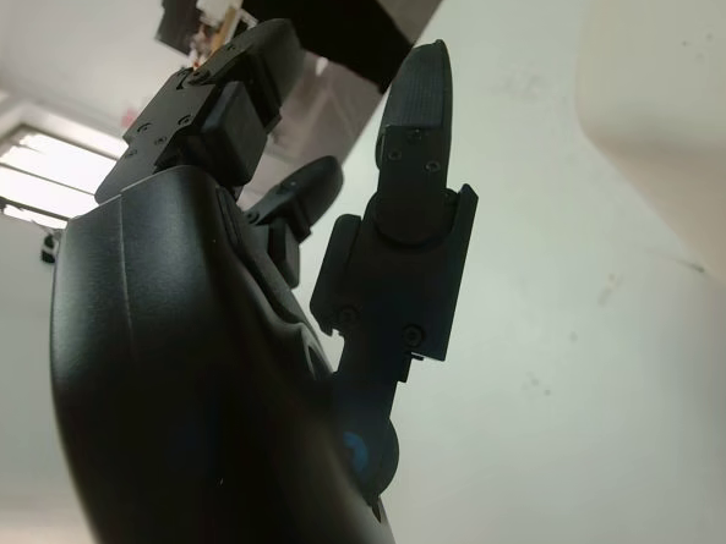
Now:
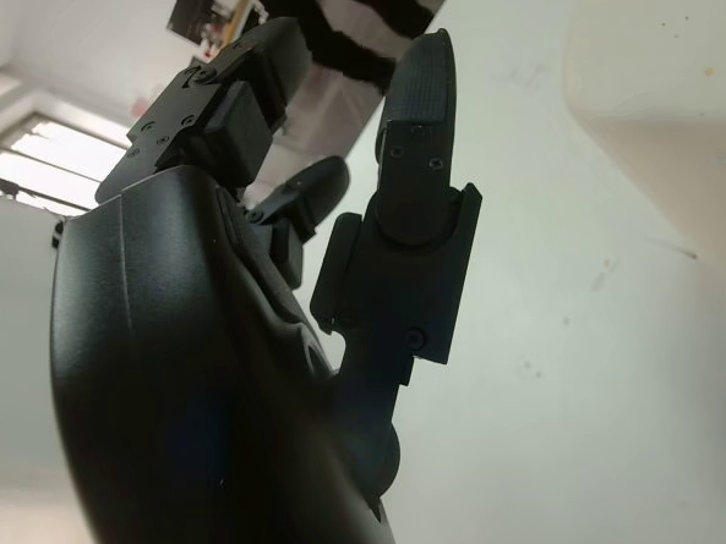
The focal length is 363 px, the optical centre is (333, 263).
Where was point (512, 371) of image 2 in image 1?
[518, 387]
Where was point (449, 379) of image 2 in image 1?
[454, 396]
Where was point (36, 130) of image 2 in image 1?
[23, 142]
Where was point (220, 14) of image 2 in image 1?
[209, 24]
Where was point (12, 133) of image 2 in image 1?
[0, 146]
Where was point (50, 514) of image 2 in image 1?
[44, 534]
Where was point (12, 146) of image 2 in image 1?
[0, 158]
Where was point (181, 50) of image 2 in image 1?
[170, 60]
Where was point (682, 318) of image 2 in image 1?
[691, 333]
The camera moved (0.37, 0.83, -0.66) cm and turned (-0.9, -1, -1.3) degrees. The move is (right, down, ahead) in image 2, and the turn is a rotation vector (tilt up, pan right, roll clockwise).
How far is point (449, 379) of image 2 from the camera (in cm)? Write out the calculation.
In image 1: (454, 396)
Lens distortion: small
Without the rotation = (454, 396) rotated by (0.9, 1, 1.3) degrees = (457, 393)
Disparity in y = 393 - 379 = 14 px
Pixels from centre = 393 - 263 = 130 px
Depth = (focal length × move down - pixels from centre × move ahead) / disparity = (363 × 0.83 - 130 × (-0.66)) / 14 = (301.29 - (-85.8)) / 14 = 387.09 / 14 = 27.6 cm
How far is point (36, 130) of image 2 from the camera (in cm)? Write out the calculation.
In image 1: (23, 142)
Lens distortion: small
Without the rotation = (23, 142) rotated by (0.9, 1, 1.3) degrees = (35, 131)
Disparity in x = 35 - 36 = -1 px, too small to triangulate
Estimated depth ≈ 350.8 cm
